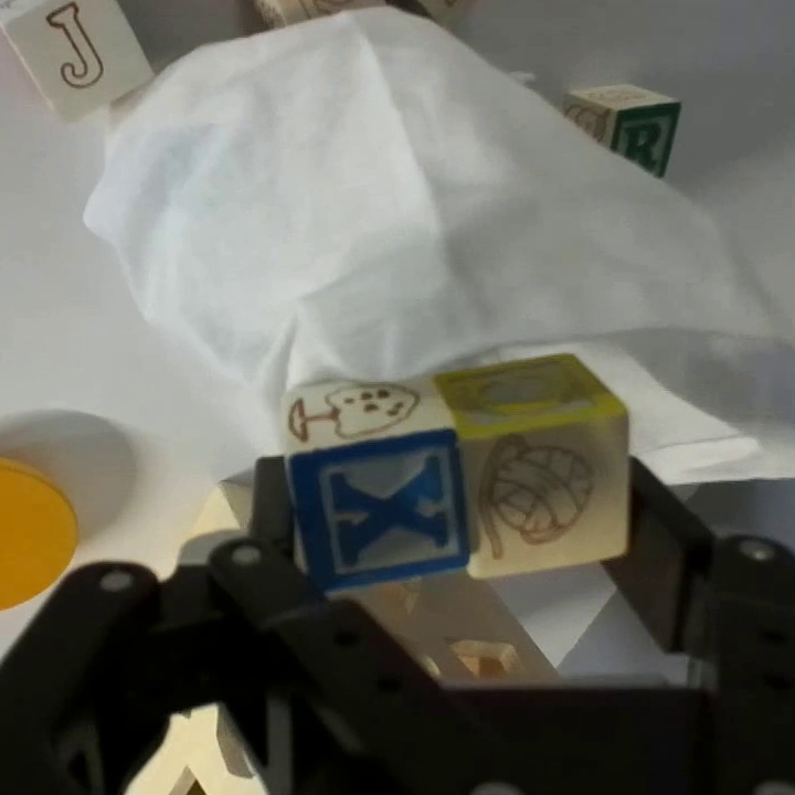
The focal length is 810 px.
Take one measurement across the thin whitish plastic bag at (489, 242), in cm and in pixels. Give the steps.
Real size ≈ 17.0 cm
Edge pixels: (85, 211), (748, 263)
Apparent size = sqrt((748 - 85)^2 + (263 - 211)^2) = 665 px
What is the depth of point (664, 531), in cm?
13.4
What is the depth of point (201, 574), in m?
0.125
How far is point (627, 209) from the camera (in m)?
0.163
